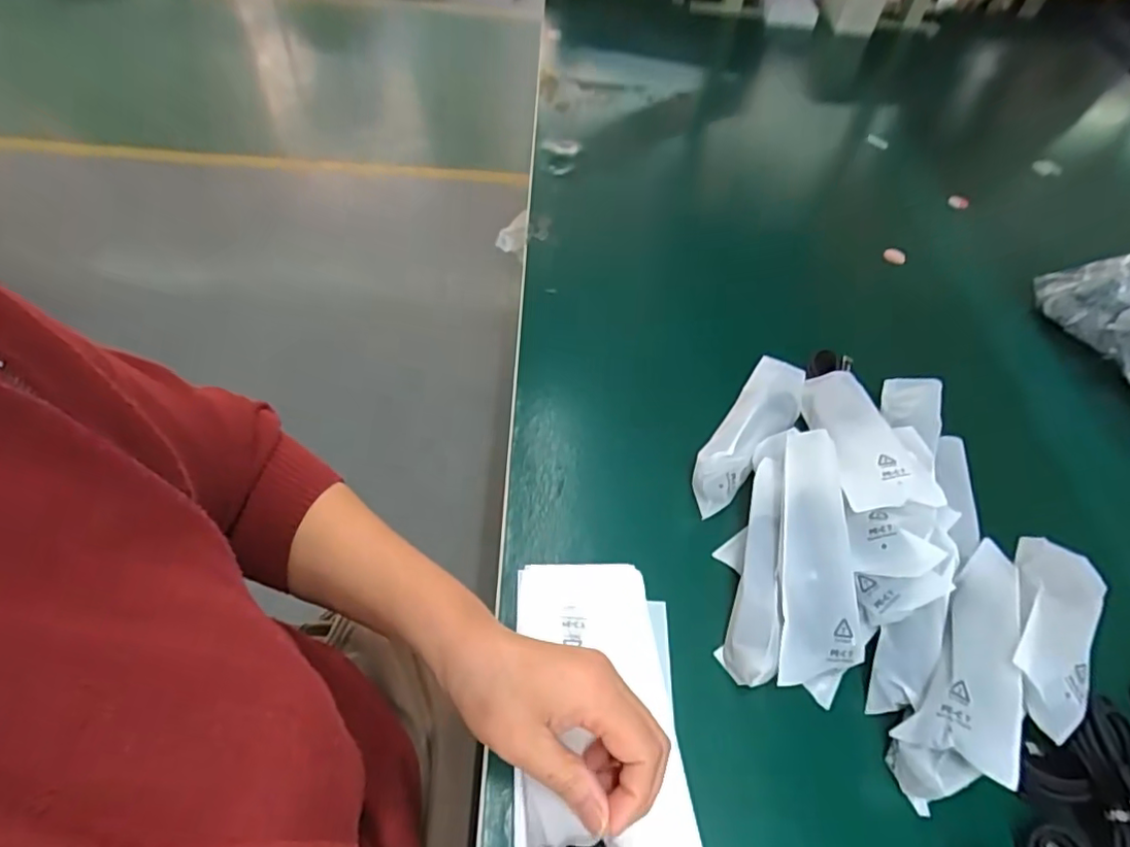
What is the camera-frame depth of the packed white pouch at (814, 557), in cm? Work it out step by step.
Edges: (824, 430), (818, 677)
Physical size parallel to the image plane ≈ 15.5 cm
Apparent size = √((824 - 818)² + (677 - 430)²) = 247 px
Focal length ≈ 600 px
Distance = focal length × physical size / apparent size = 600 × 15.5 / 247 = 37.7 cm
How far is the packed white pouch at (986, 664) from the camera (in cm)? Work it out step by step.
Edges: (986, 538), (997, 783)
Physical size parallel to the image plane ≈ 14.7 cm
Apparent size = √((997 - 986)² + (783 - 538)²) = 245 px
Distance = focal length × physical size / apparent size = 600 × 14.7 / 245 = 36.0 cm
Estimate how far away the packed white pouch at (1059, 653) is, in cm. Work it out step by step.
Edges: (1060, 546), (1058, 744)
Physical size parallel to the image plane ≈ 12.9 cm
Apparent size = √((1060 - 1058)² + (744 - 546)²) = 198 px
Distance = focal length × physical size / apparent size = 600 × 12.9 / 198 = 39.1 cm
